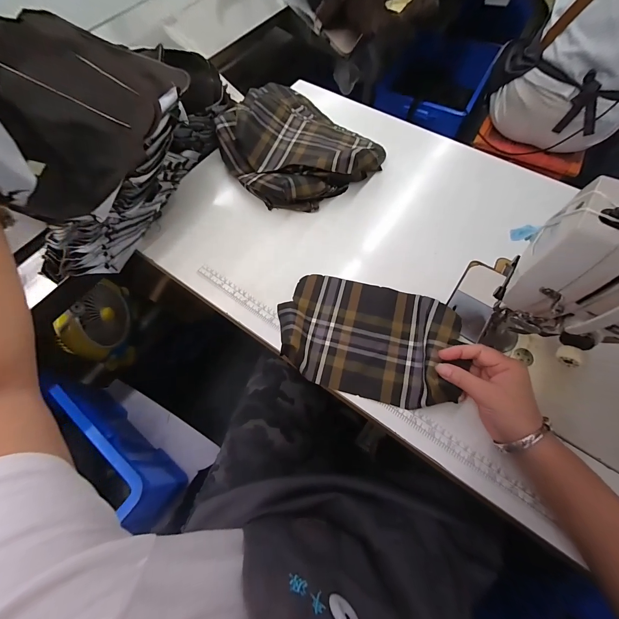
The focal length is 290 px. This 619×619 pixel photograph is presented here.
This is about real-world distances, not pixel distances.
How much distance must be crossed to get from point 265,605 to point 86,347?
762mm

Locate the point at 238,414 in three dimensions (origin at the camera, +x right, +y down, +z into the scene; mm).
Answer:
(-129, 189, 529)

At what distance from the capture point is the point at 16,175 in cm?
27.3

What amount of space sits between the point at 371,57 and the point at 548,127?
0.624 m

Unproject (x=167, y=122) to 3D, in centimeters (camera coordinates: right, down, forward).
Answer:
(-20.2, -26.5, 41.6)

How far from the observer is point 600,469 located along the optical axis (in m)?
0.348

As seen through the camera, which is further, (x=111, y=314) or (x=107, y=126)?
(x=111, y=314)

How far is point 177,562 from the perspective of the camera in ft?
0.678

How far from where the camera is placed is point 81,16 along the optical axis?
80.2 cm

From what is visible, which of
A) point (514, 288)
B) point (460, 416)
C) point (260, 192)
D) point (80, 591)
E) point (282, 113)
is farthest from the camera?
point (282, 113)

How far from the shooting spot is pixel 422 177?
630 mm

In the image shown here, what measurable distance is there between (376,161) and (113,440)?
2.234ft

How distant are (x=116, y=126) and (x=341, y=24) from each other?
2.464ft

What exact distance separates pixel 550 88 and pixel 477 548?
3.572 ft

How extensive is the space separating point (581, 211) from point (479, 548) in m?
0.511

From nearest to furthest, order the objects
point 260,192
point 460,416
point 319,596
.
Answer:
point 319,596, point 460,416, point 260,192

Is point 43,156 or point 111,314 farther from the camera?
point 111,314

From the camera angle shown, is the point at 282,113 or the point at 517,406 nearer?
the point at 517,406

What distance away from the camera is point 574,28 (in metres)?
0.700

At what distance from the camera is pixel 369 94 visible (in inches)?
43.48

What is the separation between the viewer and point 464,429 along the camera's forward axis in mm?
359

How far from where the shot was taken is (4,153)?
26.1 cm

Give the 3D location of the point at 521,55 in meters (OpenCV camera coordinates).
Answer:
(0.598, -0.717, 0.826)
